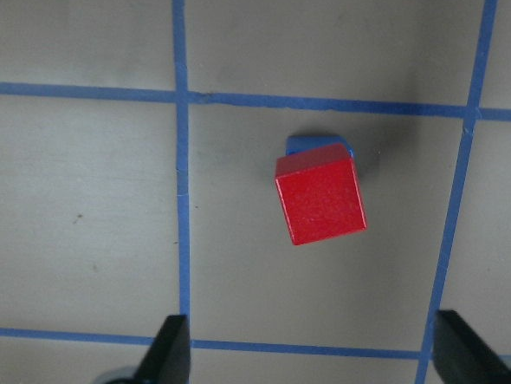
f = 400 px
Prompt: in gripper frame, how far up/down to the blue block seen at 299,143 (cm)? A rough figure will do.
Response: 7cm up

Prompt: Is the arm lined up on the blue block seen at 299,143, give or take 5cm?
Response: Nope

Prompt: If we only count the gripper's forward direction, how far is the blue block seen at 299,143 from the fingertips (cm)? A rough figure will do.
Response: 17cm

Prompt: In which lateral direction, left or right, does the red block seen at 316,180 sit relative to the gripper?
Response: Right

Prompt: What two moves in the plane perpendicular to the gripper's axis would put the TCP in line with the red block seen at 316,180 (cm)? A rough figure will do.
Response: 1cm right / 5cm up

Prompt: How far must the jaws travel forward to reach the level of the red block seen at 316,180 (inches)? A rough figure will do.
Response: 4in

